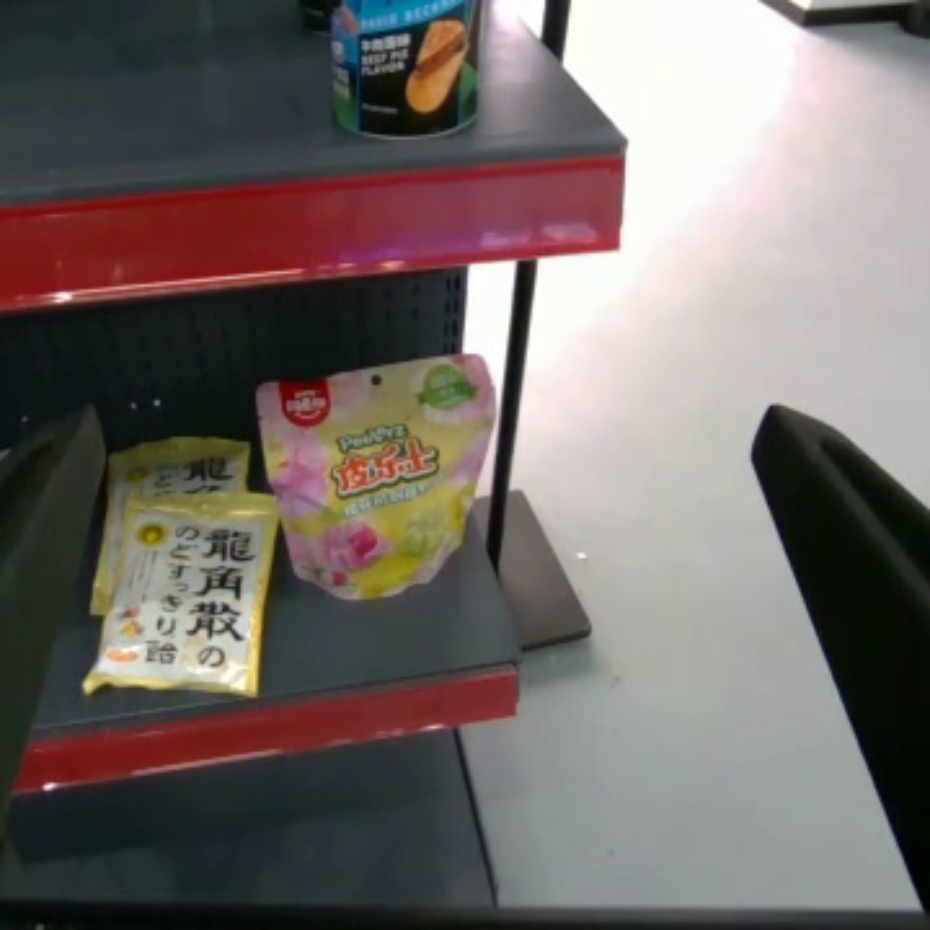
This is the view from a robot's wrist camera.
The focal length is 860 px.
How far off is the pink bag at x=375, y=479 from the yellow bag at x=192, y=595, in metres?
Around 0.184 metres.

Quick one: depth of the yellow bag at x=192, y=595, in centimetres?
Around 69.7 centimetres.

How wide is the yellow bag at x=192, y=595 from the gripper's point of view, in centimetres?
Around 11.9 centimetres.

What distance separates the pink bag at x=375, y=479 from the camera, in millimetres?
Around 645 millimetres.

